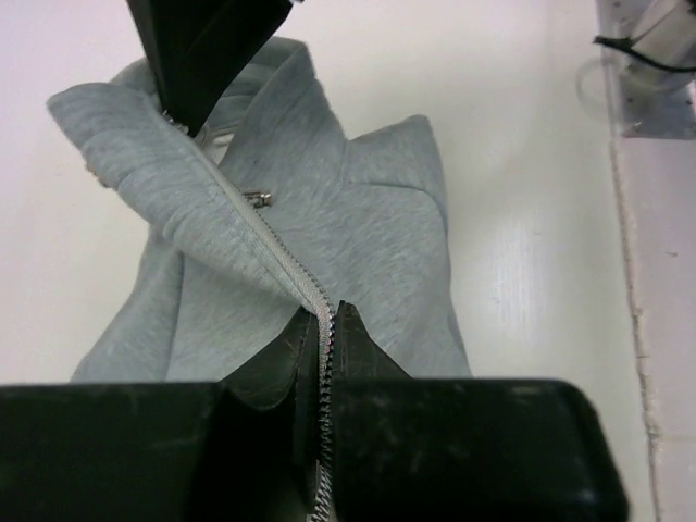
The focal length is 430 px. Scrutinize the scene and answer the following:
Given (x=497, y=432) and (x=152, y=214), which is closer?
(x=497, y=432)

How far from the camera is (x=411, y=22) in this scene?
0.46 m

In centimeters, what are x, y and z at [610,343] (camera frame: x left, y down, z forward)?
(-23.3, 7.4, 38.1)

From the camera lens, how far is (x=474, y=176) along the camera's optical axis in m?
0.42

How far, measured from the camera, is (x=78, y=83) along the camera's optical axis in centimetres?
44.2

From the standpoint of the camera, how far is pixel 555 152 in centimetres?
42.7

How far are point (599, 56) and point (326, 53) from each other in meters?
0.29

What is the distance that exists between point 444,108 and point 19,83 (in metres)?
0.45

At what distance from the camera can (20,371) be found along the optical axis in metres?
0.37

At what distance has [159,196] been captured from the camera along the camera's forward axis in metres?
0.18

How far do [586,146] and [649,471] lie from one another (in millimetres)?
302

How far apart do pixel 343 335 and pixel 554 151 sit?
1.313ft

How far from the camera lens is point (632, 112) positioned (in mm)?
434

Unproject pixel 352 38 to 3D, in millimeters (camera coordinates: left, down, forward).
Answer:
(-1, -241, 458)

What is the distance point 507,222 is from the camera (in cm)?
40.8

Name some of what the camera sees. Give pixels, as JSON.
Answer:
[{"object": "zipper", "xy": [273, 240]}]

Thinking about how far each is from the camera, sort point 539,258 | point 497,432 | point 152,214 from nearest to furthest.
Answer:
point 497,432
point 152,214
point 539,258

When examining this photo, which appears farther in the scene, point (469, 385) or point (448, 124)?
point (448, 124)
